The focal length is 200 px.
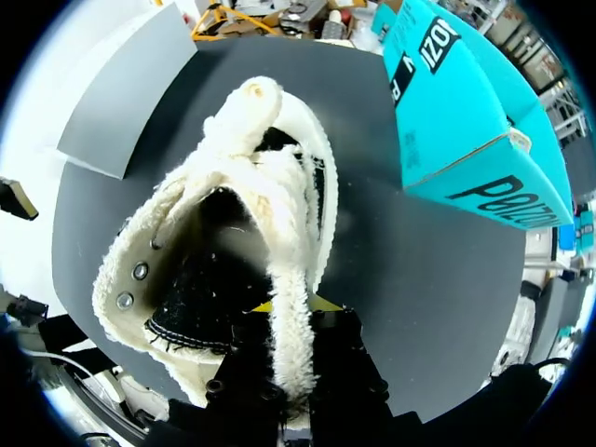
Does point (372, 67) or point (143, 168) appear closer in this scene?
point (143, 168)

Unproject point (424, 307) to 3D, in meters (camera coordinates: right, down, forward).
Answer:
(0.159, 0.110, 0.197)

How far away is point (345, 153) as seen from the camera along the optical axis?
0.22 metres

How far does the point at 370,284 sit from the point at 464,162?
156 millimetres

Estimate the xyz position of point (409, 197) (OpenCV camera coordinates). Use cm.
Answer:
(13.3, -2.8, 21.1)

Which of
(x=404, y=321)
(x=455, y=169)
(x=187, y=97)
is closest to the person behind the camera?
(x=455, y=169)

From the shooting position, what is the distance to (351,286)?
20.0 centimetres

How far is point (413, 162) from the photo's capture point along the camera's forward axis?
0.19m

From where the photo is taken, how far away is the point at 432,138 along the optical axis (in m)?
0.14

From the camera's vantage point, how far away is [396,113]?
0.723 feet

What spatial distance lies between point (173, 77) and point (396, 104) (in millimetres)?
372

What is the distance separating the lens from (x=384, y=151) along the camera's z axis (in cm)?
21.7

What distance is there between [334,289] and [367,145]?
0.17 m

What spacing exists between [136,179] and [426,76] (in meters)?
0.39

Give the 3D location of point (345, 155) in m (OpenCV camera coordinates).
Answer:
(0.053, -0.077, 0.216)

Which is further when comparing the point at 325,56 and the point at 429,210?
the point at 325,56

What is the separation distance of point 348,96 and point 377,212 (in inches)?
6.48

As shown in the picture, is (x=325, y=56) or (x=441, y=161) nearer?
(x=441, y=161)

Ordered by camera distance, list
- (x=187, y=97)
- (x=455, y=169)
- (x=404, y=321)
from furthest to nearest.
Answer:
1. (x=187, y=97)
2. (x=404, y=321)
3. (x=455, y=169)

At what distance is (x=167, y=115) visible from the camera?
0.22 meters

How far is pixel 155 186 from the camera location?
0.21m

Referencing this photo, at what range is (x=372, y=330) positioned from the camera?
0.638 feet

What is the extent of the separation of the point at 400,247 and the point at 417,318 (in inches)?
3.97
